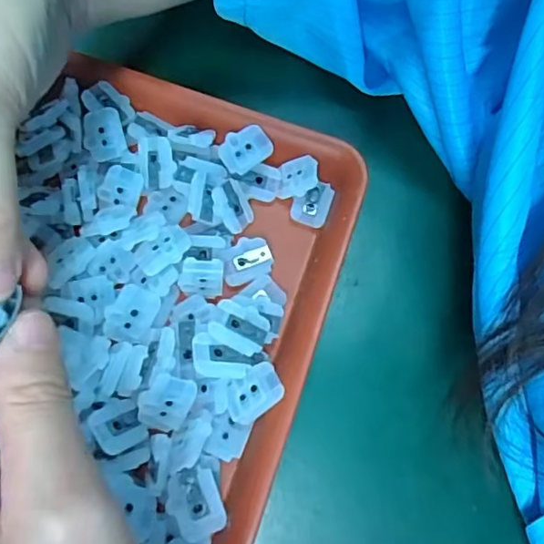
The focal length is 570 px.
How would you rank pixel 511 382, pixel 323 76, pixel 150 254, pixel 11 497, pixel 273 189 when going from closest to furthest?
pixel 11 497 < pixel 511 382 < pixel 150 254 < pixel 273 189 < pixel 323 76

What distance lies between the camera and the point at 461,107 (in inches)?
9.32

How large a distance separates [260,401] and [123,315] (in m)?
0.06

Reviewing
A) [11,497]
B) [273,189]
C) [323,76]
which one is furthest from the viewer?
[323,76]

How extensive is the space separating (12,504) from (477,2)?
232mm

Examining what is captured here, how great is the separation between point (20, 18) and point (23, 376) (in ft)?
0.30

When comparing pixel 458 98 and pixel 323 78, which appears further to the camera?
pixel 323 78

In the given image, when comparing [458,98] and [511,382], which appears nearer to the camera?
[511,382]

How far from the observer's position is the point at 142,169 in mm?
235

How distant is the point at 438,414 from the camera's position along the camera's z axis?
0.745 feet

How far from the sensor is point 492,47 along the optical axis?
0.23 meters

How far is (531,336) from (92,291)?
15.6 centimetres

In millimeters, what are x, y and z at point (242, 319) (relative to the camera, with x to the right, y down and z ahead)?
(-11, 17, 213)

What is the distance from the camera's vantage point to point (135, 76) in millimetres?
243

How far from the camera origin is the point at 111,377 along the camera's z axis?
0.20 meters

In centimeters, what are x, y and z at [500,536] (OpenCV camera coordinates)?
(8.0, 9.1, 21.1)

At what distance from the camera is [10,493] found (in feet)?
0.43

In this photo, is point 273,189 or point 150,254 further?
point 273,189

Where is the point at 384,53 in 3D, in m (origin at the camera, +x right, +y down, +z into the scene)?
(0.052, -0.102, 0.252)

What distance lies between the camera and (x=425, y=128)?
0.26m

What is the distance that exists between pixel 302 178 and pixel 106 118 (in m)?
0.09

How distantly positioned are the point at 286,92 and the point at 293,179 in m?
0.06

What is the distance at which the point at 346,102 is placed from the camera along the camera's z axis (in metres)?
0.27
